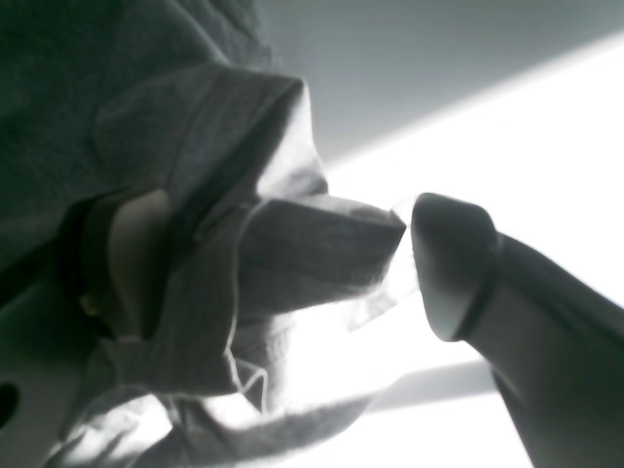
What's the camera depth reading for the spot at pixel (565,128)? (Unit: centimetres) 22.1 cm
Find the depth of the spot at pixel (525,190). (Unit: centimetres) 22.0 cm
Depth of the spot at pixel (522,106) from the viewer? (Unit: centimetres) 21.7 cm
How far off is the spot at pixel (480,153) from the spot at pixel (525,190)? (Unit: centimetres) 3.6 cm
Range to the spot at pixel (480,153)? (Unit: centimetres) 21.4 cm
